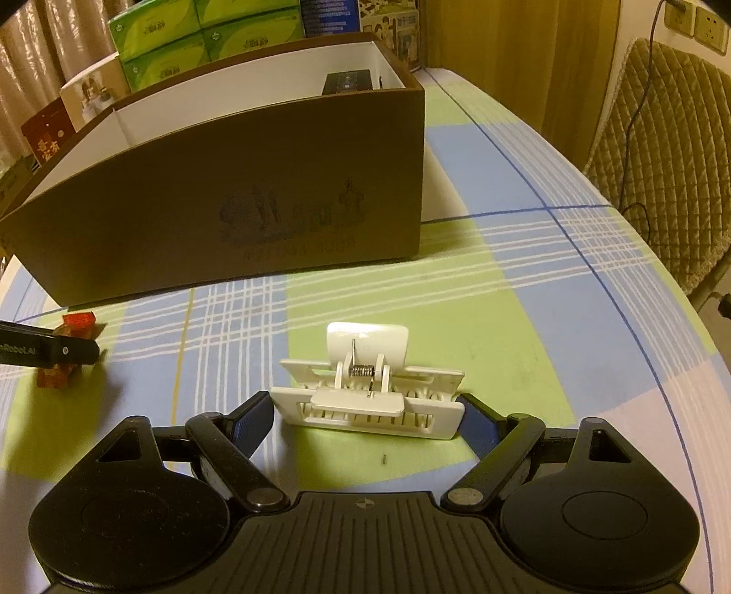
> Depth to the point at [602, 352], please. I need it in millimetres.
173 mm.
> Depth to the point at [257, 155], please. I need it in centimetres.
15.4 cm.
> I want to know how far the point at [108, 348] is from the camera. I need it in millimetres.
209 mm.
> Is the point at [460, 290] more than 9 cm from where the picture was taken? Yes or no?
Yes.
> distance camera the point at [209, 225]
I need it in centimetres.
18.8 cm.
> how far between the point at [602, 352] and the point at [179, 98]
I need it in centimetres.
47.9 cm.
